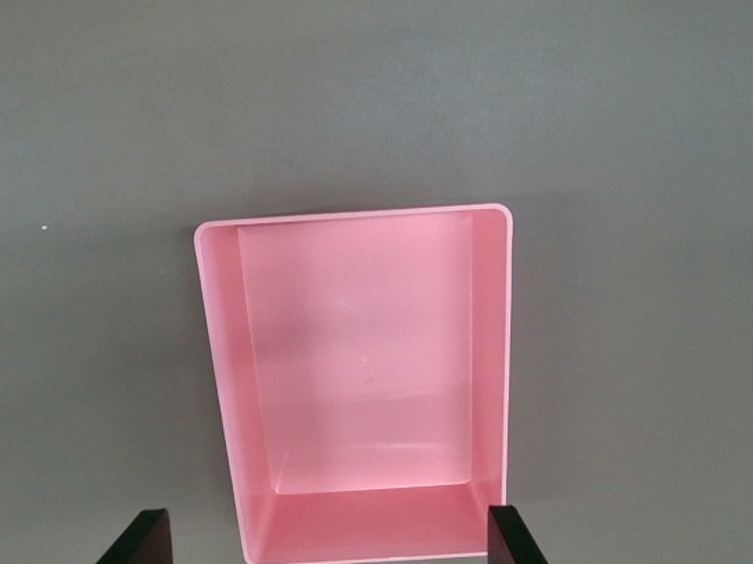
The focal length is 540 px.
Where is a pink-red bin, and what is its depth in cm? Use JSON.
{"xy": [362, 347], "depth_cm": 53.7}
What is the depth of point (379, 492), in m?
0.58
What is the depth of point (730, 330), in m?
0.54
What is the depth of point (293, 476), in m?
0.58
